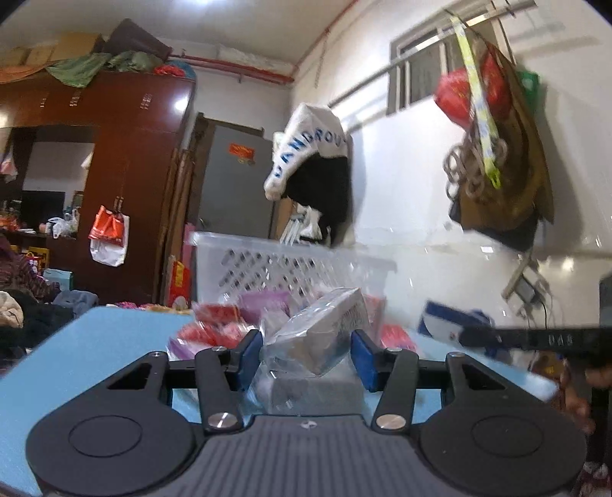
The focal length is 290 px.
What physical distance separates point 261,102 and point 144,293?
94.16 inches

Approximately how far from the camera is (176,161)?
91.89 inches

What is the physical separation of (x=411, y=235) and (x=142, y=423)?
1144mm

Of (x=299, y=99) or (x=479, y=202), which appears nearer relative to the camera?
(x=479, y=202)

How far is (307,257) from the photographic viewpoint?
0.34 meters

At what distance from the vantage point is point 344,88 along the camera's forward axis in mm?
1717

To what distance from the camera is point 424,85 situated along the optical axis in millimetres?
1125

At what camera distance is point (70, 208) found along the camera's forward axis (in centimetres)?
206.3

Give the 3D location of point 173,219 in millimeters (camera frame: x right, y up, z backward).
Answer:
(-1245, 494, -2466)

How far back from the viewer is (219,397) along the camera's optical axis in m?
0.07

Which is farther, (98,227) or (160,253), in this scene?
(160,253)

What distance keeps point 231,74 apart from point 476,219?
3.25 meters

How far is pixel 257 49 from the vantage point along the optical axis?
8.157 feet

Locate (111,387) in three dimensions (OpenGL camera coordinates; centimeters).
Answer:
(-5.7, -3.4, -6.4)

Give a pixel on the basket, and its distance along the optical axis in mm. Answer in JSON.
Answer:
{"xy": [290, 264], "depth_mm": 344}

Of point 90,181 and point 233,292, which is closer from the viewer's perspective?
point 233,292

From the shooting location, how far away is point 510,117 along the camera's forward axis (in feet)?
1.68

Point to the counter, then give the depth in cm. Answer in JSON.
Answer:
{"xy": [115, 337], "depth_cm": 27.0}

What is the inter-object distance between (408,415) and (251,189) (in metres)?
2.88
